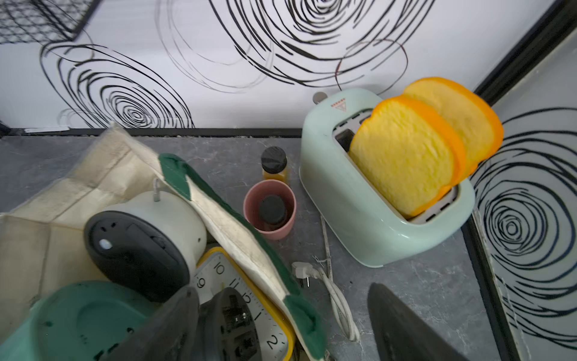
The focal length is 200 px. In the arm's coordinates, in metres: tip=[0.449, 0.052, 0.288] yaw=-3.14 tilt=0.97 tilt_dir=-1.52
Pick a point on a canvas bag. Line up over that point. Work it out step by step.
Canvas bag: at (45, 260)
Spot straight below the gripper: (289, 296)
Gap right in the picture ~ -0.230 m
Gap up in the picture ~ 0.025 m
Picture right, in the arm's axes = (cos(yaw), sin(yaw)) = (cos(-3.14), sin(-3.14)) = (-1.000, -0.002)
Picture up, in the arm's axes = (-sin(yaw), cos(yaw)) = (0.002, -1.000)
Move = gap right * picture right + gap up * picture up = -0.230 * (-1.000, -0.002) + 0.025 * (0.002, -1.000) = (0.230, -0.025) m
New position = tip + move = (0.449, 0.052) + (0.230, -0.025) = (0.679, 0.027) m
Length of the move = sqrt(0.230**2 + (-0.025)**2) = 0.231 m
Lined up before moving (within 0.02 m)? 0.231 >= 0.02, so no
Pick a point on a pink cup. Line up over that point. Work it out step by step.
Pink cup: at (269, 187)
Spot straight below the gripper: (289, 296)
Gap right in the picture ~ -0.037 m
Gap up in the picture ~ 0.141 m
Picture right, in the arm's axes = (cos(yaw), sin(yaw)) = (cos(-3.14), sin(-3.14)) = (-1.000, -0.002)
Picture up, in the arm's axes = (-sin(yaw), cos(yaw)) = (0.002, -1.000)
Move = gap right * picture right + gap up * picture up = -0.037 * (-1.000, -0.002) + 0.141 * (0.002, -1.000) = (0.037, -0.141) m
New position = tip + move = (0.449, 0.052) + (0.037, -0.141) = (0.486, -0.089) m
Length of the move = sqrt(0.037**2 + (-0.141)**2) = 0.146 m
Lined up before moving (within 0.02 m)? 0.146 >= 0.02, so no
